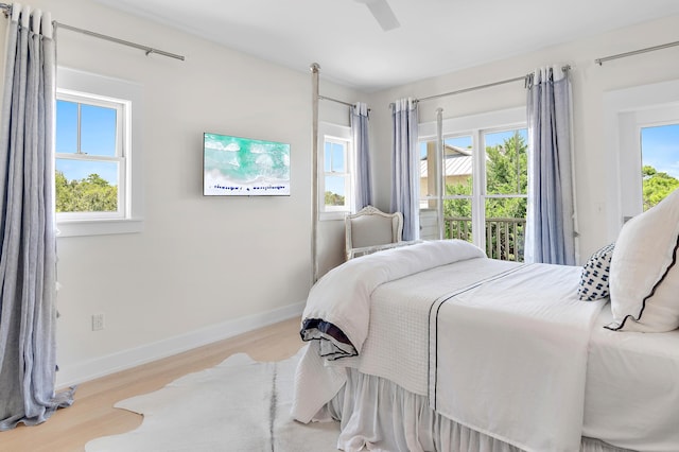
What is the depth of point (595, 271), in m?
1.553
